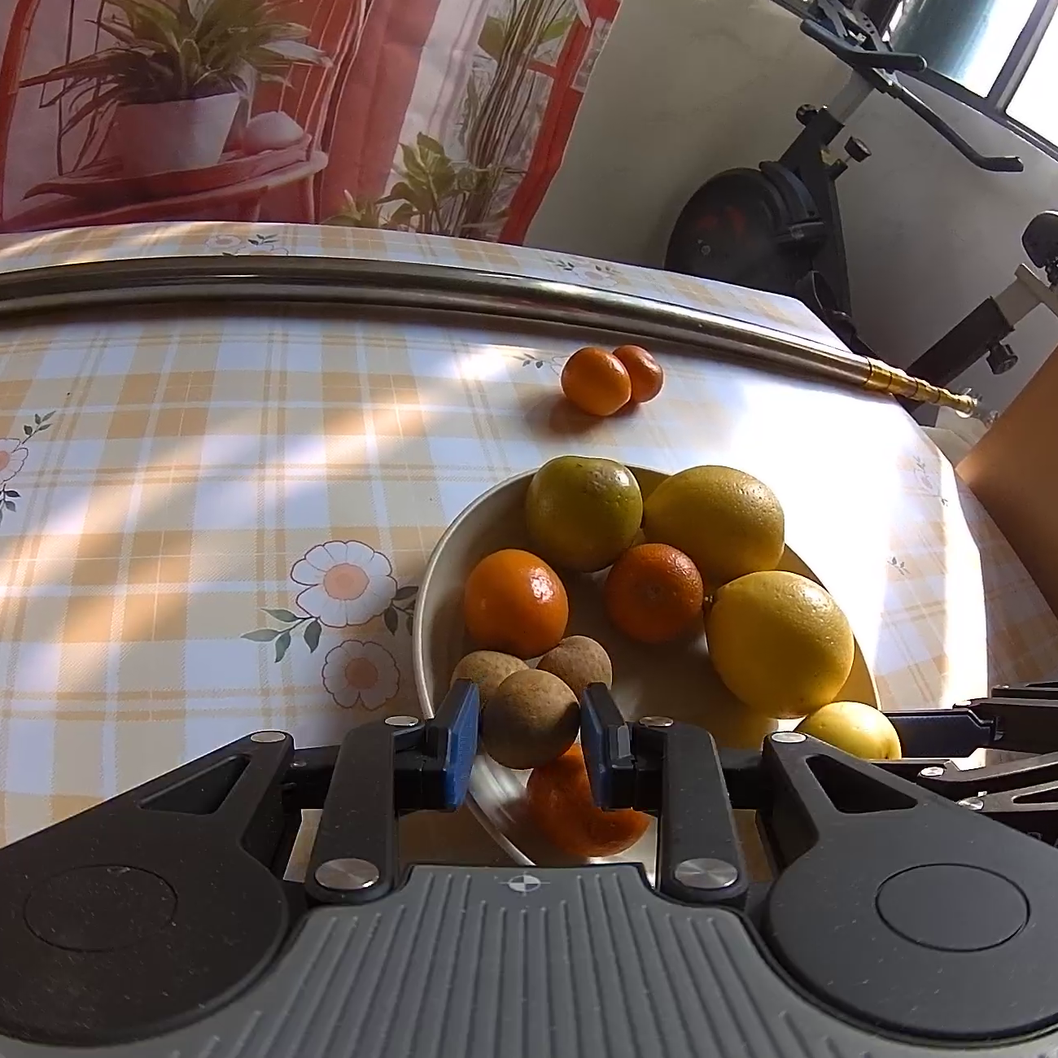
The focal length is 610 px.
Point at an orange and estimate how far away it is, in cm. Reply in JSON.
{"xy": [517, 604], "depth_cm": 19.7}
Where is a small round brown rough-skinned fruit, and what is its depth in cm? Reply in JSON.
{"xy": [530, 718], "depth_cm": 14.2}
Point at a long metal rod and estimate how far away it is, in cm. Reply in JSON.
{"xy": [137, 281], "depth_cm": 26.9}
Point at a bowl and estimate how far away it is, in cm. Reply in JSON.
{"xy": [675, 681], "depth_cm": 23.1}
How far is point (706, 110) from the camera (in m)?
1.180
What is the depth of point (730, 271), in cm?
119.7
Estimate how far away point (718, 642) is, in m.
0.220
